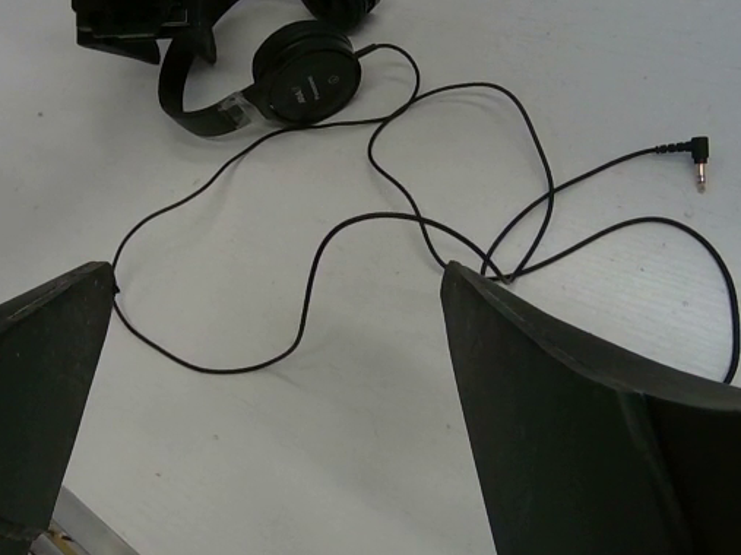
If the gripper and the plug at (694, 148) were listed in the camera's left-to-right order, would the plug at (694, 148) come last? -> yes
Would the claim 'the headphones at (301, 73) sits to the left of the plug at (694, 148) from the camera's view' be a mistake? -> no
